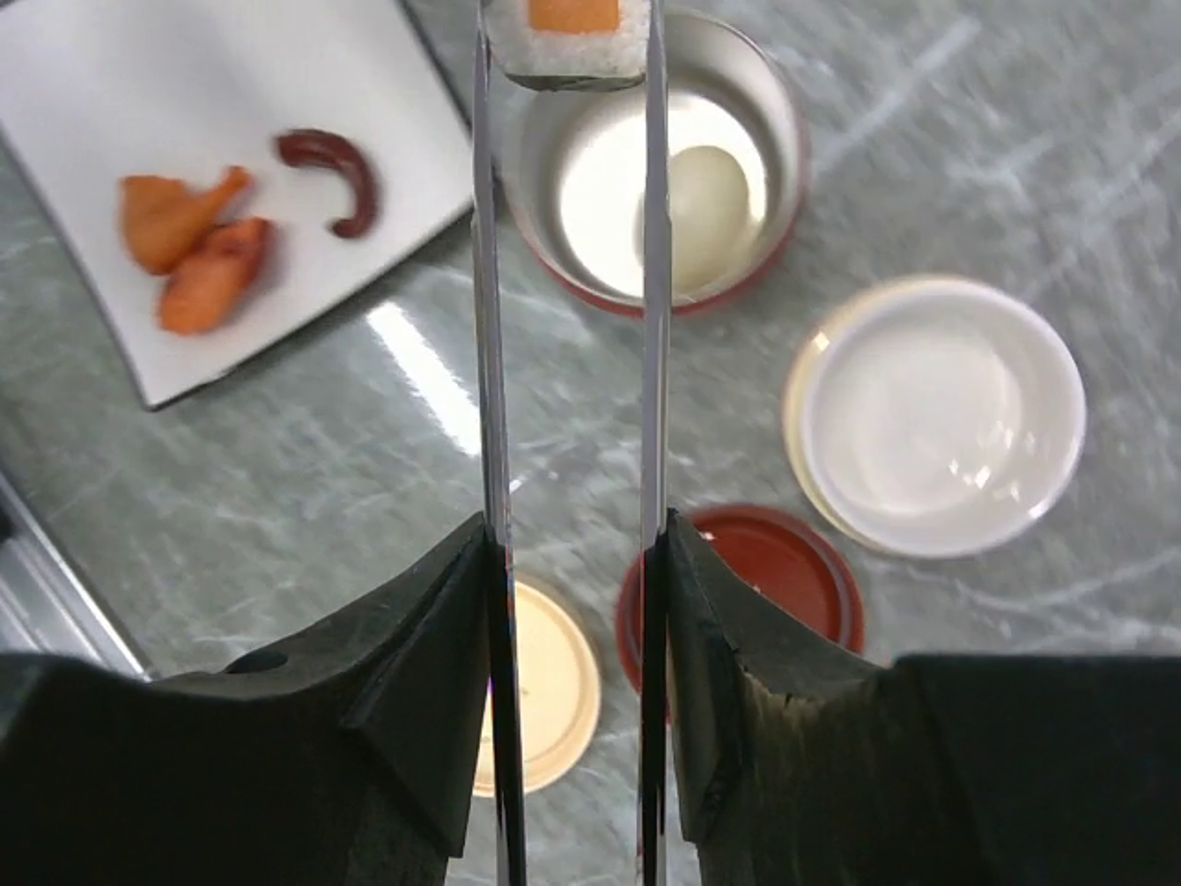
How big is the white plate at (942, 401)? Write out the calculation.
True span ≈ 10.8 cm
Edge pixels: (799, 417), (1084, 417)
Span in the image = 1084 - 799 = 285 px
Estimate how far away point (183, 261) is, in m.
0.348
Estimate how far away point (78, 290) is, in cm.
39.1
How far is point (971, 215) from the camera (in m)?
0.330
